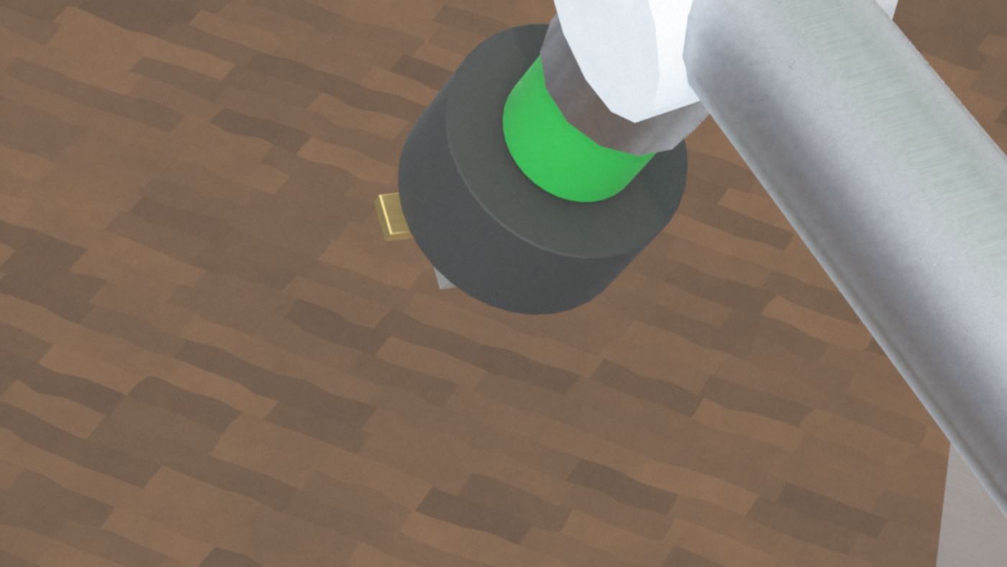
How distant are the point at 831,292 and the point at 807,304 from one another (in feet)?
0.069

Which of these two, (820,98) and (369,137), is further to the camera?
(369,137)

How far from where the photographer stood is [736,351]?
2362 millimetres

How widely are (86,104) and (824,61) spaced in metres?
1.710

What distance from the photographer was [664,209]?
108.2cm

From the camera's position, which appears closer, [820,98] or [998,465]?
[998,465]

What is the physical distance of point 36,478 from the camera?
2281 millimetres

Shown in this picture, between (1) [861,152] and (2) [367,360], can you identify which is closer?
(1) [861,152]

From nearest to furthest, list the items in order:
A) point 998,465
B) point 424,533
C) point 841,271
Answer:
1. point 998,465
2. point 841,271
3. point 424,533

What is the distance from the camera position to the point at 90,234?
2.455 meters

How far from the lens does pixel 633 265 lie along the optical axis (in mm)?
2426

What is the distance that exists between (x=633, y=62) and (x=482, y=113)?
117mm

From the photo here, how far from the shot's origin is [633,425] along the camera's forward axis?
91.00 inches

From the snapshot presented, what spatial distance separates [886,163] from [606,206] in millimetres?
219

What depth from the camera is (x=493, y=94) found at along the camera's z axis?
1076 millimetres

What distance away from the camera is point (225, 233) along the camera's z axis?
8.054 ft

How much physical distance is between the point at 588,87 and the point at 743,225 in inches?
57.15

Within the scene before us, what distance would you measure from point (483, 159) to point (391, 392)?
4.196 ft

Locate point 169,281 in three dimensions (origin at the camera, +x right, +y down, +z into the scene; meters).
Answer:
(-0.237, -0.001, 2.419)

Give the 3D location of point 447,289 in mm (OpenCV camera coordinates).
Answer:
(-40, 4, 2410)

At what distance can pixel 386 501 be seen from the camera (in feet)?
7.423

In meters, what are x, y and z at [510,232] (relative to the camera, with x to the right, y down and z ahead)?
(0.002, -0.016, 1.058)

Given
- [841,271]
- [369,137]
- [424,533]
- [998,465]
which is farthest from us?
[369,137]
